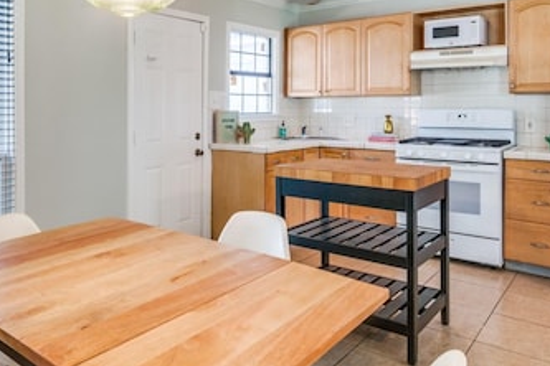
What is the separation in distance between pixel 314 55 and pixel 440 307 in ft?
9.90

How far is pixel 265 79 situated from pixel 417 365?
3.33m

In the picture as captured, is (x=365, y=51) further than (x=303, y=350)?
Yes

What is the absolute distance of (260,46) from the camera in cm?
503

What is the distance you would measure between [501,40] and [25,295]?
14.7 ft

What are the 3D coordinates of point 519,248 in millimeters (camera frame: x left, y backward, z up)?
(-1817, -4030, -471)

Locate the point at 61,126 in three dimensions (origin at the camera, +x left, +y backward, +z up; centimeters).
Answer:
(146, -303, 39)

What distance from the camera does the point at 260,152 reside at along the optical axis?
13.5 ft

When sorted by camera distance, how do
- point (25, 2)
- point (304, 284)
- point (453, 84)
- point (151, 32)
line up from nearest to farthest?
1. point (304, 284)
2. point (25, 2)
3. point (151, 32)
4. point (453, 84)

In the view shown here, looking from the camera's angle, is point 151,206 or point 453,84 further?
point 453,84

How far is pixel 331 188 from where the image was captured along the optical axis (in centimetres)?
263

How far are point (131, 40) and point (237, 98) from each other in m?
1.50

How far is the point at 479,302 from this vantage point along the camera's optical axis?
3445mm

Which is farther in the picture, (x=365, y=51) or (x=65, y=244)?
(x=365, y=51)

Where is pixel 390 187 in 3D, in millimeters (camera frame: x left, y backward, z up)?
(-545, -2454, -9)

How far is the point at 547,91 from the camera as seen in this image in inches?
163

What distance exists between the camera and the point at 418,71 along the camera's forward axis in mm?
4782

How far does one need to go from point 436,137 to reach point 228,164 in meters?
2.02

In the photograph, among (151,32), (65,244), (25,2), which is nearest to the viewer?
(65,244)

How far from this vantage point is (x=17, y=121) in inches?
109

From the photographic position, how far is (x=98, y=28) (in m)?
3.17

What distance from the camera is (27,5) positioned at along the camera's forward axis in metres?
2.74

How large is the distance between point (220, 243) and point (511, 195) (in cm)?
294
